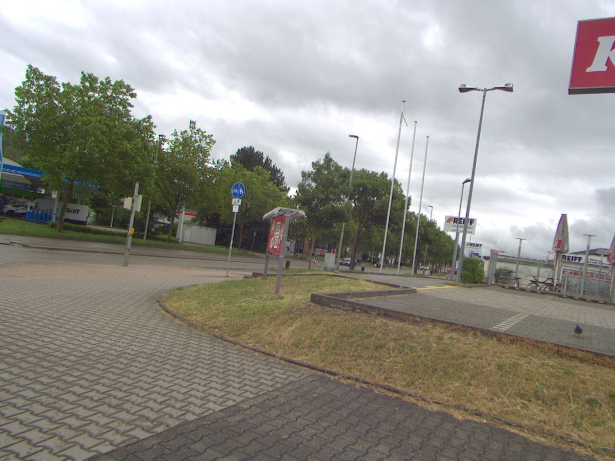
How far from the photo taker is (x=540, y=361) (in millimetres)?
4825

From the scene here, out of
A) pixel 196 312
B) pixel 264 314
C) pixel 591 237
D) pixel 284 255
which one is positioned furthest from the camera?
pixel 591 237

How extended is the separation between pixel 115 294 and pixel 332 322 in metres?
5.19

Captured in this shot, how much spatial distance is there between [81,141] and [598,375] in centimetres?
3397

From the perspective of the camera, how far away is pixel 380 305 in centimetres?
740

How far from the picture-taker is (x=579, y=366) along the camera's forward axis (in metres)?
4.74

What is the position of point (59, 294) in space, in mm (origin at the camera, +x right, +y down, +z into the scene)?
(-4580, 1142, 8476)

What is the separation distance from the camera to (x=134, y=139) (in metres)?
36.0

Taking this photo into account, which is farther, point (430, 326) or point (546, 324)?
point (546, 324)

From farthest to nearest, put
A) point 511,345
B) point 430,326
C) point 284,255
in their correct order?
point 284,255
point 430,326
point 511,345

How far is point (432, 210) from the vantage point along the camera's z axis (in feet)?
219

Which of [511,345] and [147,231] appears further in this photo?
[147,231]

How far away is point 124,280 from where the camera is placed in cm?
1173

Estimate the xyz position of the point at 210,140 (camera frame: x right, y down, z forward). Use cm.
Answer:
(-1014, -916, 4842)

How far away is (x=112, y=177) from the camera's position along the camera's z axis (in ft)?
111

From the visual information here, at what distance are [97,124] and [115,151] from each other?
2.55 metres

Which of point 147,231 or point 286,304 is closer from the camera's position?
point 286,304

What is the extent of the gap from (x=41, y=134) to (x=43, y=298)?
1350 inches

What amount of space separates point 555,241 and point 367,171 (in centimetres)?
1699

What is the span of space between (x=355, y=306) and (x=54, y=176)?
33.5 m

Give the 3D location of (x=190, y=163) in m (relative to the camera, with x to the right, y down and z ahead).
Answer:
(-11.84, -6.53, 46.35)

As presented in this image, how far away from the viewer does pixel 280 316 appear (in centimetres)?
676

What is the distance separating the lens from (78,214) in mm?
53600
